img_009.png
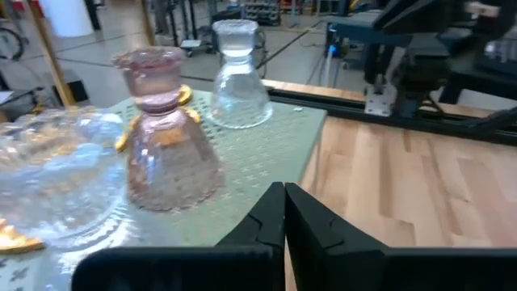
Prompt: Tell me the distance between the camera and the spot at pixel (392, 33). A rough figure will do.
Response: 0.36 meters

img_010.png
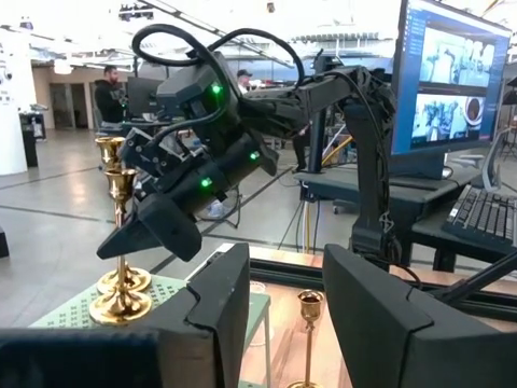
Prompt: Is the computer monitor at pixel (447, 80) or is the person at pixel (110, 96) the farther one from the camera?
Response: The person

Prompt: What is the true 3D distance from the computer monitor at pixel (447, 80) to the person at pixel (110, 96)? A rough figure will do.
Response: 4.39 meters

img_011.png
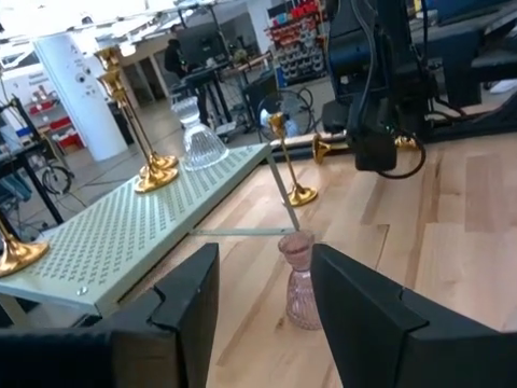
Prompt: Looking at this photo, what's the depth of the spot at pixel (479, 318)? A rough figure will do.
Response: 0.33 meters

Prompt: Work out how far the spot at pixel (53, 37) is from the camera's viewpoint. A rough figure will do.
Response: 4.93 meters

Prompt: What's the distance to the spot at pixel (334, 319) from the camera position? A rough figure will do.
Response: 0.09 meters

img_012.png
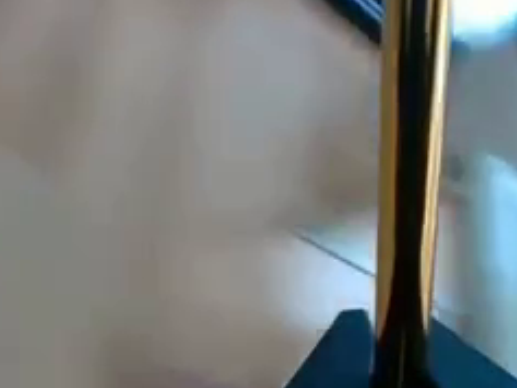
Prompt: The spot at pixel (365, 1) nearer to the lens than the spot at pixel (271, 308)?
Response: No

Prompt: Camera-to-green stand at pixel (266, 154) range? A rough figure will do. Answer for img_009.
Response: 0.22 meters

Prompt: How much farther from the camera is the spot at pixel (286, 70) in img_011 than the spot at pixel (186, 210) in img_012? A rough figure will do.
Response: 4.88 meters

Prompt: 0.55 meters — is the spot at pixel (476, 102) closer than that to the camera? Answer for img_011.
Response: No

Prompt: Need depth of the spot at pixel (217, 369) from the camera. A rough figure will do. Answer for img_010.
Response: 0.06 meters

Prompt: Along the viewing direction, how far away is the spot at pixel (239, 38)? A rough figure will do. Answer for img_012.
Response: 0.54 meters

